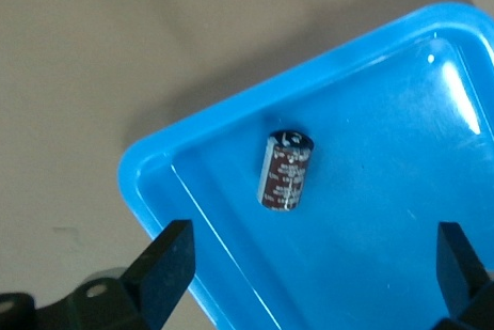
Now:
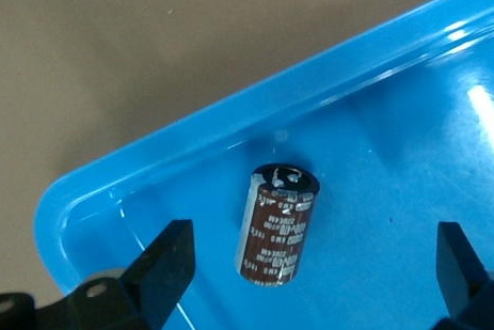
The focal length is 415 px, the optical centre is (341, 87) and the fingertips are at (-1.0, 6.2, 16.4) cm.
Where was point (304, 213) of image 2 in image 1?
[304, 162]
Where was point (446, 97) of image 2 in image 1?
[400, 84]
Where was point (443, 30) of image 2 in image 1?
[395, 43]
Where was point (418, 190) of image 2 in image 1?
[381, 146]
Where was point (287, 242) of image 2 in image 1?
[293, 182]
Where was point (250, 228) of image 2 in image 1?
[268, 172]
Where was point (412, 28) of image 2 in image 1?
[376, 39]
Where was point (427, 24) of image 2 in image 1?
[386, 36]
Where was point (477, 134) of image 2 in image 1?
[421, 109]
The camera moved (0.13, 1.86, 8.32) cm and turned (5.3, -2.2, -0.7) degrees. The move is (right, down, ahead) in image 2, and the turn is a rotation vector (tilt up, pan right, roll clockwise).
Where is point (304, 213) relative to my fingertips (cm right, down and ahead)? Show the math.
Match in image 1: (304, 162)
Lens distortion: small
Corrected for the turn = (304, 162) rotated by (-5.3, 2.2, 0.7) degrees = (318, 202)
Parallax in x = 318 - 304 = 14 px
Pixels from centre = 318 - 341 = -23 px
Depth = (focal length * move right - pixels from centre * move ahead) / parallax = (415 * 0.13 - (-23) * 8.32) / 14 = (53.95 - (-191.36)) / 14 = 245.31 / 14 = 17.5 cm
Right of the camera = (x - centre x) * depth / focal length = (304 - 341) * 17.5 / 415 = -1.6 cm
Down from the camera = (y - centre y) * depth / focal length = (213 - 87) * 17.5 / 415 = 5.3 cm
Offset = (right, down, depth) - fingertips = (-1.6, 5.3, 17.5) - (-1.0, 6.2, 16.4) = (-0.6, -0.9, 1.1) cm
Would the fingertips close on that exact spot? maybe
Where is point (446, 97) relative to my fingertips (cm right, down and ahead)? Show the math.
Match in image 1: (400, 84)
Lens distortion: small
Corrected for the turn = (400, 84) rotated by (-5.3, 2.2, 0.7) degrees = (416, 123)
Parallax in x = 416 - 446 = -30 px
Pixels from centre = 416 - 341 = 75 px
Depth = (focal length * move right - pixels from centre * move ahead) / parallax = (415 * 0.13 - 75 * 8.32) / (-30) = (53.95 - 624) / (-30) = -570.05 / (-30) = 19.0 cm
Right of the camera = (x - centre x) * depth / focal length = (446 - 341) * 19.0 / 415 = 4.8 cm
Down from the camera = (y - centre y) * depth / focal length = (97 - 87) * 19.0 / 415 = 0.5 cm
Offset = (right, down, depth) - fingertips = (4.8, 0.5, 19.0) - (-1.0, 6.2, 16.4) = (5.8, -5.7, 2.6) cm
Would the fingertips close on that exact spot? no
